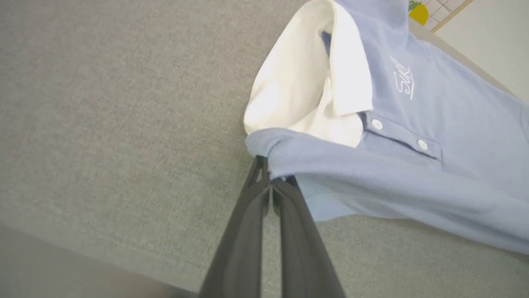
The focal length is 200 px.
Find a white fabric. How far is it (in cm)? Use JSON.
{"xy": [311, 89], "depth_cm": 20.0}
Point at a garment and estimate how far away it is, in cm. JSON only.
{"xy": [458, 150], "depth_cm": 24.1}
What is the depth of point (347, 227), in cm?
17.9
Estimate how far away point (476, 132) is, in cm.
26.7
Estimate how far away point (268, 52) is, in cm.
20.8
